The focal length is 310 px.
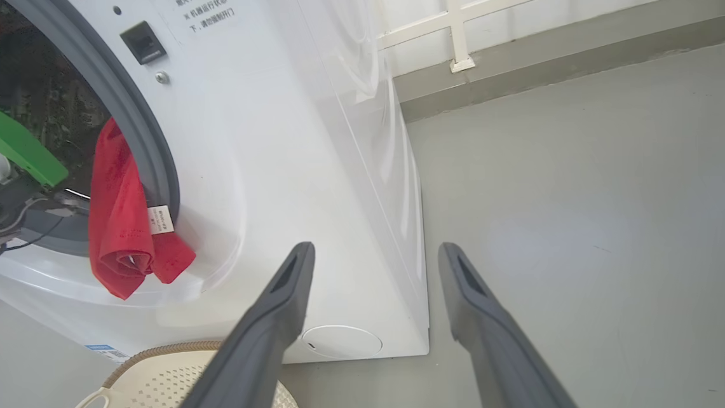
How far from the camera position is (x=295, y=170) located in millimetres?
208

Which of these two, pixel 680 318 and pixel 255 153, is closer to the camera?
pixel 255 153

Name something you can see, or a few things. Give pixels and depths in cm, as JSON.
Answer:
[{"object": "white rail", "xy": [456, 37], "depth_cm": 75.9}, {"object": "clothes", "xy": [119, 227], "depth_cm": 24.2}, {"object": "grey seal", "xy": [151, 145], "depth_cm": 22.4}]

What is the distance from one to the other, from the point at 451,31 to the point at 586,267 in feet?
2.010

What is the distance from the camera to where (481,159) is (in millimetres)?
643

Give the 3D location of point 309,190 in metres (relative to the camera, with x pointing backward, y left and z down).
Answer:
(-0.218, 0.036, -0.010)

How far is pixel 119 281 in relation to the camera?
0.265m

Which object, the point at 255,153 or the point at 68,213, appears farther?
the point at 68,213

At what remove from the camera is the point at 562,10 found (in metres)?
0.758

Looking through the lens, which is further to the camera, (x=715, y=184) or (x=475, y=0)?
(x=475, y=0)

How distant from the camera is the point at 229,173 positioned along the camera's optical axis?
228mm

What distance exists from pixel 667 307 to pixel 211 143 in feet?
1.649

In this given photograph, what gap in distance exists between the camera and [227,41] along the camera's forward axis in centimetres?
15.8

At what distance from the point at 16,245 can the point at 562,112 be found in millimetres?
906

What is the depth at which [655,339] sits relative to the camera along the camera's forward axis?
1.079 ft

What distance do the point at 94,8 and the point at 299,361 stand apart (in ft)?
1.428

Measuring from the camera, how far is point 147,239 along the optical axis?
0.828ft

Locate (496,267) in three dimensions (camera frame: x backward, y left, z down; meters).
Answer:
(-0.467, -0.201, 0.094)
